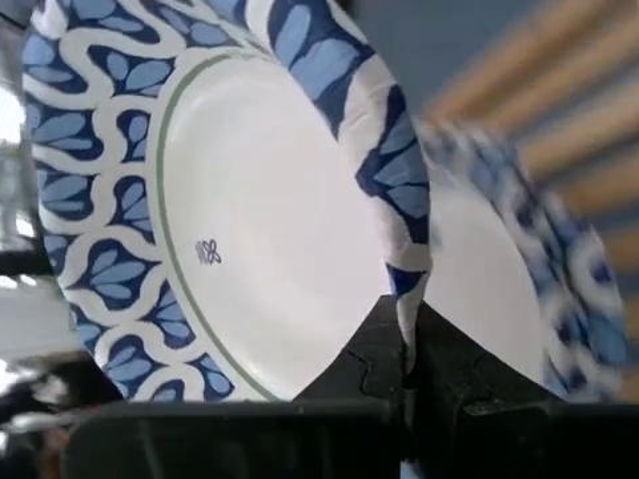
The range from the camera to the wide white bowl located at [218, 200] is 7.1in.
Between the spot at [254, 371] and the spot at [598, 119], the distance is 7.1in.
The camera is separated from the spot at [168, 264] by 7.7in.
